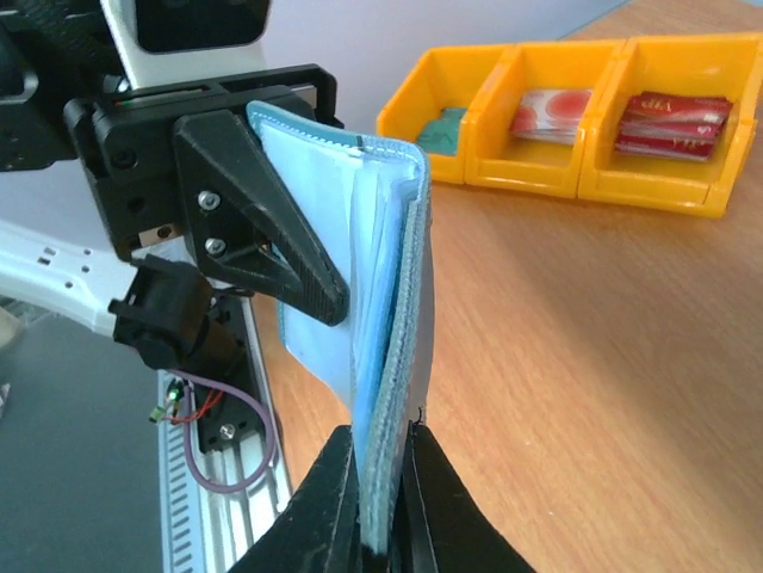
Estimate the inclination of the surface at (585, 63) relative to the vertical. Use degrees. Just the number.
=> 5
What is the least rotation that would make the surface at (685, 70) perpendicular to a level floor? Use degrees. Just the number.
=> 10
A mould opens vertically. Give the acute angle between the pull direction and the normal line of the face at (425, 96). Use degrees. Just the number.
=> 86
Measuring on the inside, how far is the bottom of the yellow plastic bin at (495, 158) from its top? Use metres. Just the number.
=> 0.07
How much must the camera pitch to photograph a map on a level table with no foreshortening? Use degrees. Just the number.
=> 41
